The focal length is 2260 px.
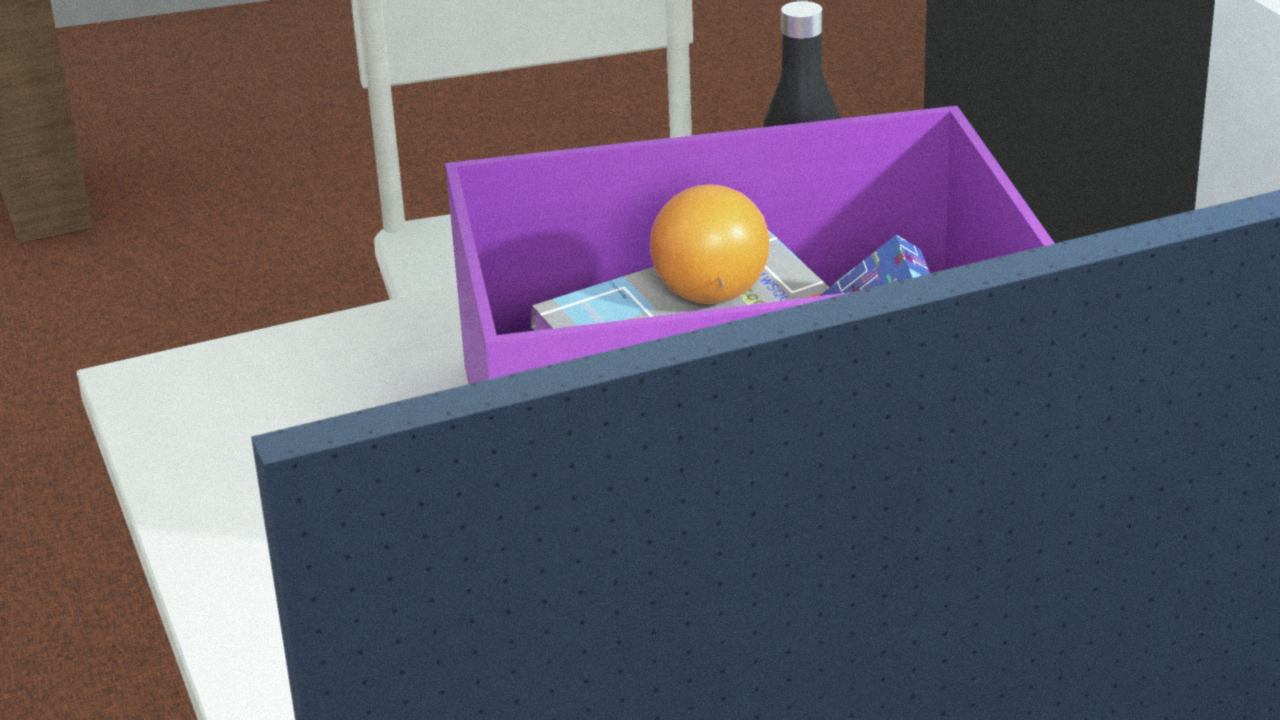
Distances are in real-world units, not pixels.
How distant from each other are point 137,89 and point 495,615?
12.264 ft

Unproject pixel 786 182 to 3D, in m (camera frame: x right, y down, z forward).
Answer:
(0.108, -0.131, 1.673)

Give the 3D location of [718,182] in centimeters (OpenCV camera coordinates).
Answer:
(5.8, -13.0, 166.3)

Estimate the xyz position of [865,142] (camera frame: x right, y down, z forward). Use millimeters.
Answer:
(166, -160, 1667)

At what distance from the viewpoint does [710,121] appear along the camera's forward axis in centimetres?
419.3

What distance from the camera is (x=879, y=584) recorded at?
0.927 m

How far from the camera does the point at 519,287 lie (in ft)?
5.509

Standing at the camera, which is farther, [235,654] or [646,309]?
[646,309]

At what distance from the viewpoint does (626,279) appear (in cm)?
159.9

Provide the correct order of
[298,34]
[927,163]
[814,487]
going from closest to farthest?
[814,487] → [927,163] → [298,34]

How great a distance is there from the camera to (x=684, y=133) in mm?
2903

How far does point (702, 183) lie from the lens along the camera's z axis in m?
1.661

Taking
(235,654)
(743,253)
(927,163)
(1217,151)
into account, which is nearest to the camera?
(235,654)

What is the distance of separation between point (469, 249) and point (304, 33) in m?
3.229

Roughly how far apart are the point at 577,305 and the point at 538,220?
10.8cm

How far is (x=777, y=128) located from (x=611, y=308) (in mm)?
196

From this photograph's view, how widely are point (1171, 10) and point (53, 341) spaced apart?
1813 mm

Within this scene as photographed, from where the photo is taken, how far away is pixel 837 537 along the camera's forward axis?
906mm

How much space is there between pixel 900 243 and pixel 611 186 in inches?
9.16

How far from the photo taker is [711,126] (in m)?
4.174

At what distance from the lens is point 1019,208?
1.530 m

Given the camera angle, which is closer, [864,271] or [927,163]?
[864,271]
